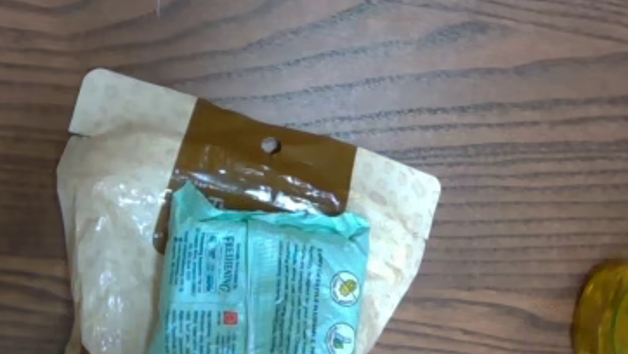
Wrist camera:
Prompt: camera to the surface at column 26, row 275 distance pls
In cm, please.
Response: 22.2 centimetres

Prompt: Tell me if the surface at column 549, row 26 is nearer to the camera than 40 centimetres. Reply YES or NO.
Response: YES

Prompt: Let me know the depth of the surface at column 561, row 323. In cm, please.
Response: 26.9 centimetres

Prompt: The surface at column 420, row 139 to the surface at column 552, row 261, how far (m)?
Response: 0.088 metres

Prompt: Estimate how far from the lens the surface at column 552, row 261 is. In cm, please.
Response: 26.6 centimetres

